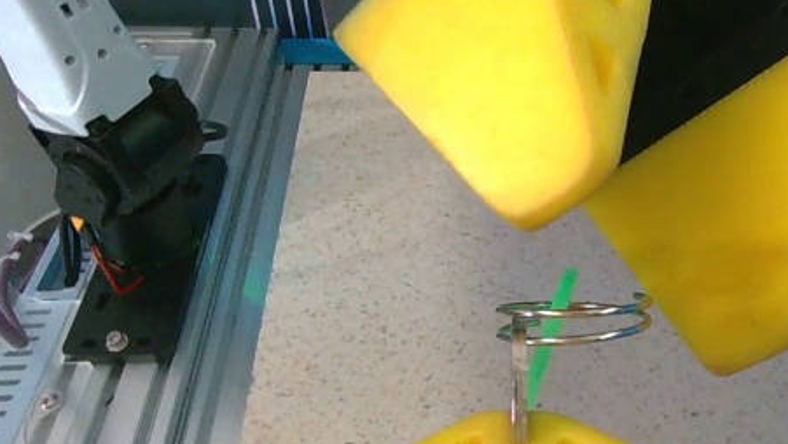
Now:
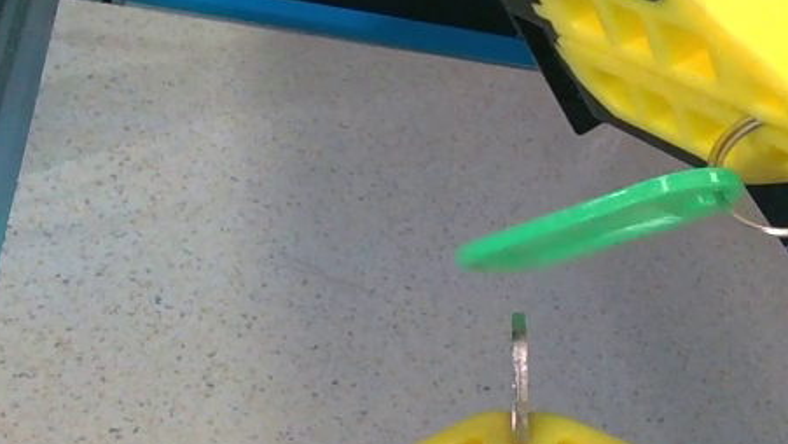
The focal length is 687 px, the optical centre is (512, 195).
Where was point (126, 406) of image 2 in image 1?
[359, 423]
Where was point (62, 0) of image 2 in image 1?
[311, 75]
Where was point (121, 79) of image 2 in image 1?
[355, 135]
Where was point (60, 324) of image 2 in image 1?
[309, 351]
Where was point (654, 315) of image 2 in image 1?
out of view
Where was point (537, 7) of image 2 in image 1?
moved
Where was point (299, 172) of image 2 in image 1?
hidden
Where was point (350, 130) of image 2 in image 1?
hidden
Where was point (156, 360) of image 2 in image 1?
[382, 383]
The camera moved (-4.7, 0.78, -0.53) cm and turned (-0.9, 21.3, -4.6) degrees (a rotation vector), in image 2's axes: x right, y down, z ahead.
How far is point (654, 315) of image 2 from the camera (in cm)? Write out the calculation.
Match in image 1: out of view, so can't triangulate
Estimated depth ≈ 59.6 cm
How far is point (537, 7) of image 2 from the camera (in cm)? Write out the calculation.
Match in image 1: it moved, so can't triangulate
Estimated depth ≈ 12.5 cm
